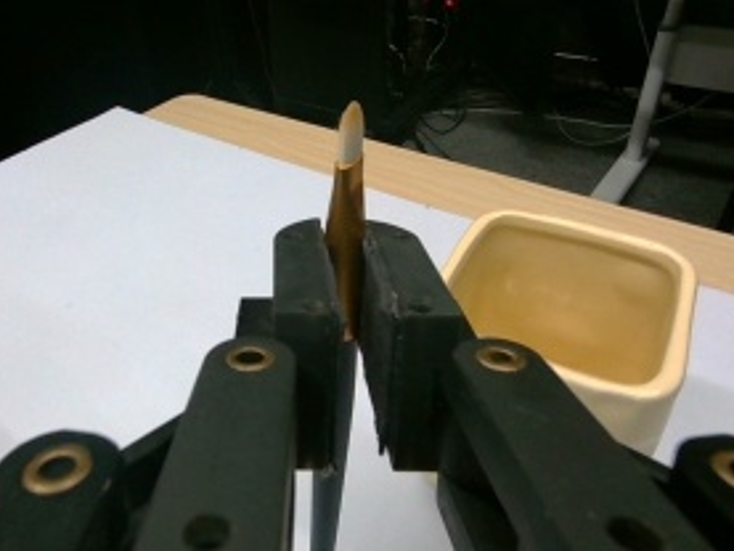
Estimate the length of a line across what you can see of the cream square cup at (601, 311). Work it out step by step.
Actual size: about 9.2 cm
Opposite edges: (478, 219), (684, 372)
Size in the image = sqrt((684 - 478)^2 + (372 - 219)^2) = 257 px
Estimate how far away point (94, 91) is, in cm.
148.9
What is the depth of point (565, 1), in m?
1.86
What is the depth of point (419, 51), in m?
1.96
